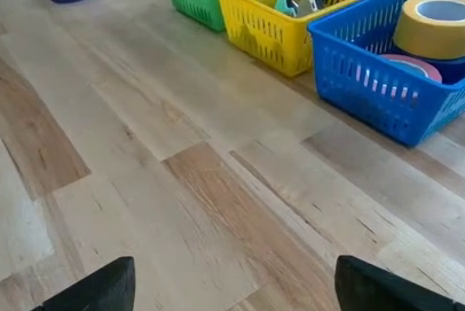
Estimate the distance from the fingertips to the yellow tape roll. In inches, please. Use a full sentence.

Measured from the fingertips, the yellow tape roll is 10.5 inches away.

